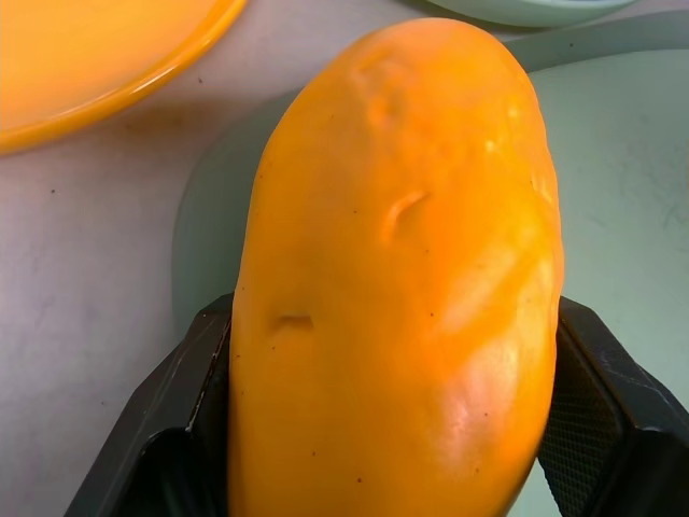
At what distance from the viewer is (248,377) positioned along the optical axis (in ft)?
0.204

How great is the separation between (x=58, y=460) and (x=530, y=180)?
0.355ft

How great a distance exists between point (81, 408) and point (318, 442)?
6.7 centimetres

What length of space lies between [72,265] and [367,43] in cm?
8.6

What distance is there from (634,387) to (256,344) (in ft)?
0.181

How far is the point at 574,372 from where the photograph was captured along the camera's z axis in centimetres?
6.7

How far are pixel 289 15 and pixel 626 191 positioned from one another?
13.1 cm

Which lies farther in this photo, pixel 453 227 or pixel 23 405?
pixel 23 405

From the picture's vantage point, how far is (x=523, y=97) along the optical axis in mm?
74

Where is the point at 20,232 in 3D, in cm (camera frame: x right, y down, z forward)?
(-7.9, -0.7, 10.3)

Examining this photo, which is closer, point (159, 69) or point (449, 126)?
point (449, 126)

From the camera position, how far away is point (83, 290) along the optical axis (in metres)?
0.102

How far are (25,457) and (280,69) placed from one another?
0.396ft

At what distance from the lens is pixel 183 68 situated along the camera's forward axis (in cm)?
12.0

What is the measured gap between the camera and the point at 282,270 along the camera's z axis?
6.2 cm

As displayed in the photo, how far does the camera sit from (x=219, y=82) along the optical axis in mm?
125

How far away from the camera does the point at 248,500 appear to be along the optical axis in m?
0.062

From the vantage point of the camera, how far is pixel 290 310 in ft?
0.198

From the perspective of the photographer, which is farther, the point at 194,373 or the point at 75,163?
the point at 75,163

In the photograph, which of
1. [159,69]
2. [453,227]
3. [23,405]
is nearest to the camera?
[453,227]

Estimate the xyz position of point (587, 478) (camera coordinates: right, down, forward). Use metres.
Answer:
(0.037, 0.033, 0.064)

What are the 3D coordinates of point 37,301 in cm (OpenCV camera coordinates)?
(-7.2, 1.0, 9.9)

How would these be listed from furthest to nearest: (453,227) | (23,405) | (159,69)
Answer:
1. (159,69)
2. (23,405)
3. (453,227)
